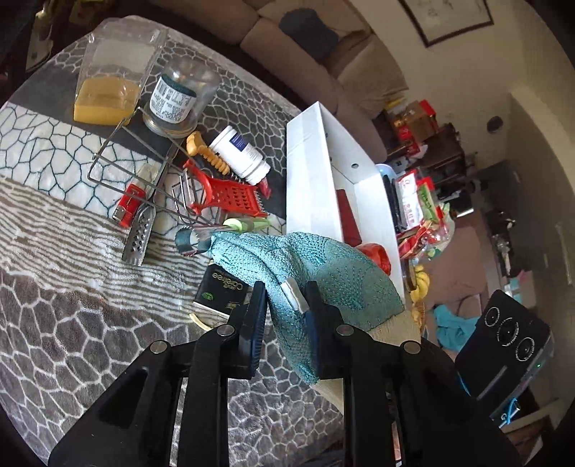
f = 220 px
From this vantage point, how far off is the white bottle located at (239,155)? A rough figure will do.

Approximately 29 cm.

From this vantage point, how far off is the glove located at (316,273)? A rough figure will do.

Approximately 14 cm.

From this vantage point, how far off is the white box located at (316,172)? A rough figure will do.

Approximately 34 cm.

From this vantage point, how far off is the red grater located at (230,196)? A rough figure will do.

Approximately 28 cm.

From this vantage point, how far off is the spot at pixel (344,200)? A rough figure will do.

Approximately 41 cm.

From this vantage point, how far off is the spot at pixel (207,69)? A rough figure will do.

Approximately 22 cm.

